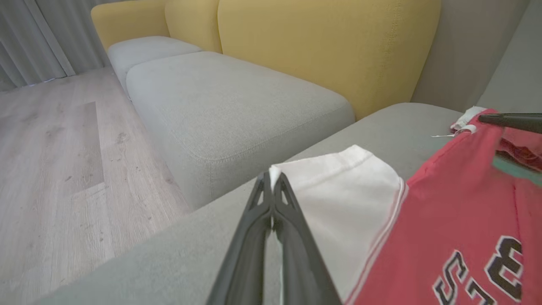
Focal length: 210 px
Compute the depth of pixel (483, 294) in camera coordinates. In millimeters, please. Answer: That's 185 millimeters.
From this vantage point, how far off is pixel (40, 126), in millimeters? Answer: Depth: 1368 millimeters.
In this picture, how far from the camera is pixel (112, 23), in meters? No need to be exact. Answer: Somewhere near 1.87 meters.
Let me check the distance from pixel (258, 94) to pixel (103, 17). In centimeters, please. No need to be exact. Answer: Roughly 222 centimeters.
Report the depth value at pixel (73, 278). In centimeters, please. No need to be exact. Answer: The camera is 58 centimeters from pixel (73, 278).
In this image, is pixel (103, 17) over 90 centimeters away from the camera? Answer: Yes
